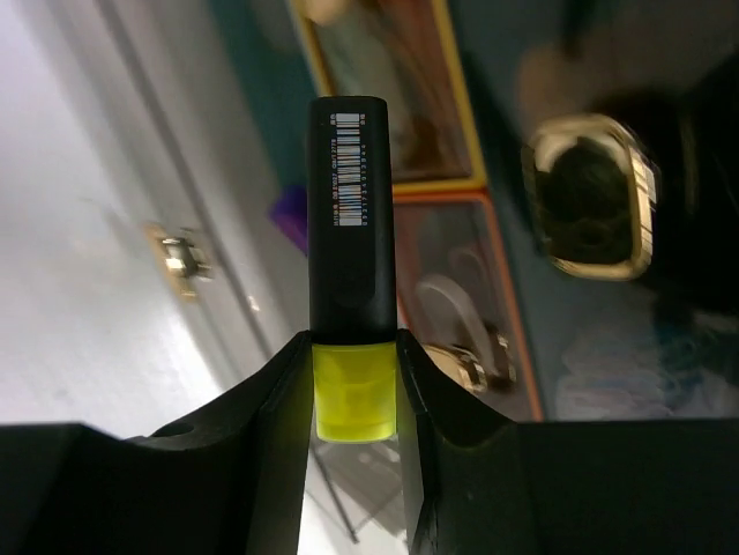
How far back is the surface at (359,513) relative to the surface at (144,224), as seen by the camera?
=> 54 mm
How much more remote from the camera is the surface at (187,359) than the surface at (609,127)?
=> 153 mm
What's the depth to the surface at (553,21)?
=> 107 mm
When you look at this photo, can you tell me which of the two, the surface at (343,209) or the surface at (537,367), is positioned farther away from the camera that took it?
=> The surface at (537,367)
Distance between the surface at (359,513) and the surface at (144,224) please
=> 210 mm
